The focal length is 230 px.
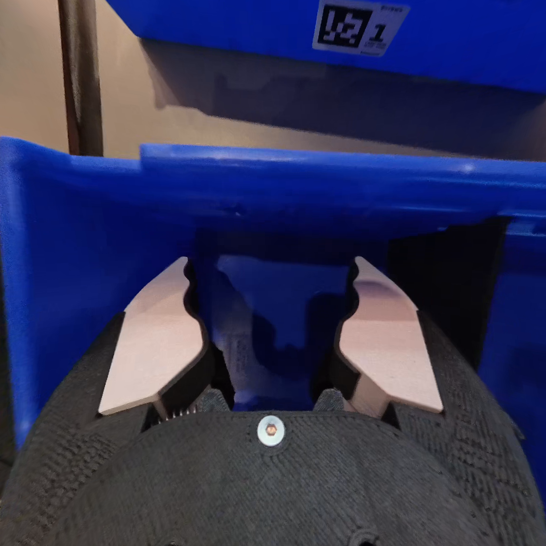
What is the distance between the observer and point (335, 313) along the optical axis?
164mm

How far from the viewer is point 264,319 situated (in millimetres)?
166

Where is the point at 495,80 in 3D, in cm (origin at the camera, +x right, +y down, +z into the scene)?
(13.1, -11.3, 13.5)

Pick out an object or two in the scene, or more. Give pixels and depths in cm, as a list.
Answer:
- divider (443, 266): 10.1 cm
- black-and-white marker sticker (354, 29): 11.4 cm
- bin floor (280, 295): 16.3 cm

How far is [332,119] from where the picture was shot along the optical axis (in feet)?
0.484

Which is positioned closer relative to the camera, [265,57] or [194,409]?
[194,409]

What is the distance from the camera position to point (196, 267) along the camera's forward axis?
0.531 ft

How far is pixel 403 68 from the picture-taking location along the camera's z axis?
0.136 m

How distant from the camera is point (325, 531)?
0.122 ft

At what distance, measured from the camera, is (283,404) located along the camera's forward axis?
0.570 feet

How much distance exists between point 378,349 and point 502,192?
0.176 feet

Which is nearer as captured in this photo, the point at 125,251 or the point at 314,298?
the point at 125,251

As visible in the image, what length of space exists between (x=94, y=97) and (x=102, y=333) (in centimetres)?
16.3

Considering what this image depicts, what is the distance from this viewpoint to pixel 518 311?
0.525 feet

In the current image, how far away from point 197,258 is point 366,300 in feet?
0.380

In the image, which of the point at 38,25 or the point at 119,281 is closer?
the point at 119,281

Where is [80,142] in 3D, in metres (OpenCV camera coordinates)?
(-0.128, -0.087, 0.153)

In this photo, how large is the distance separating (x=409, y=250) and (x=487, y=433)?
0.307ft
